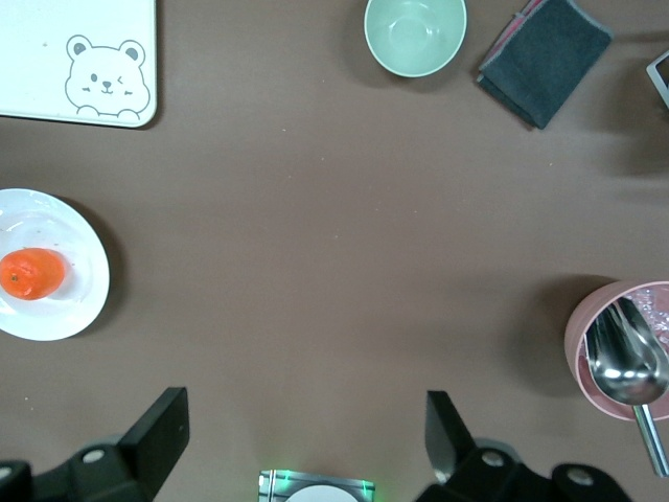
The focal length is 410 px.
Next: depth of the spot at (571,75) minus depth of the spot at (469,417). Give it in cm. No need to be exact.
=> -13cm
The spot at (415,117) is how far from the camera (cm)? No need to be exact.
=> 55cm
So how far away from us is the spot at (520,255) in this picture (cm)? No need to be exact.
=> 59cm
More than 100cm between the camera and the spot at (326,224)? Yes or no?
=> no
